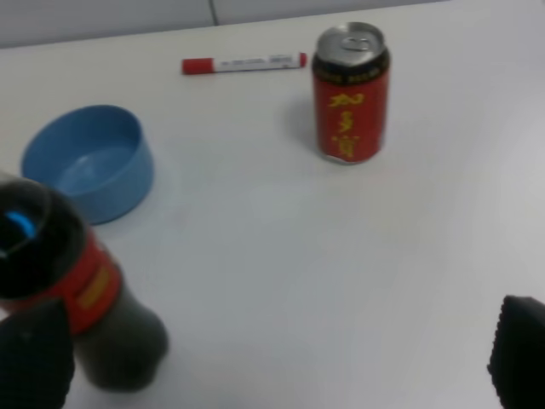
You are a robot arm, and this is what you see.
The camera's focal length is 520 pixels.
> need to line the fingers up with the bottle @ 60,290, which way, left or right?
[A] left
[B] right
[A]
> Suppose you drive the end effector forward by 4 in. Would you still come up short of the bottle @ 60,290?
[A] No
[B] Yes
[B]
